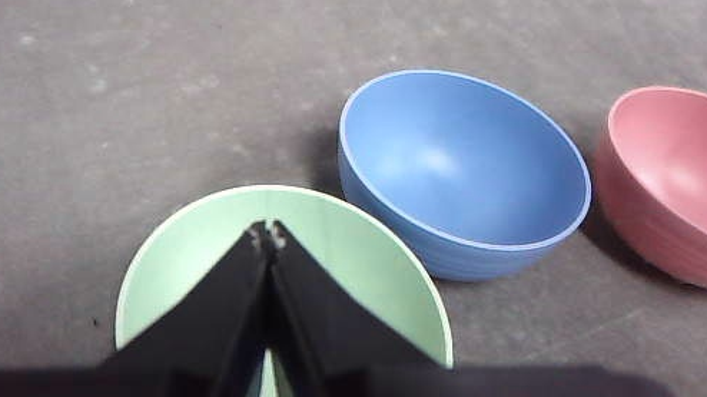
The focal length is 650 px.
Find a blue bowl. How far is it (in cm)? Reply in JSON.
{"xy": [471, 174], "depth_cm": 45.7}
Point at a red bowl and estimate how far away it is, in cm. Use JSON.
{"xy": [654, 152], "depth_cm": 50.9}
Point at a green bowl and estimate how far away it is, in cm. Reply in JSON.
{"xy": [362, 254], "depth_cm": 34.4}
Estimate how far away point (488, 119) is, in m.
0.452
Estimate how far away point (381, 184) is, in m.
0.447
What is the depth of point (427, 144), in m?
0.470
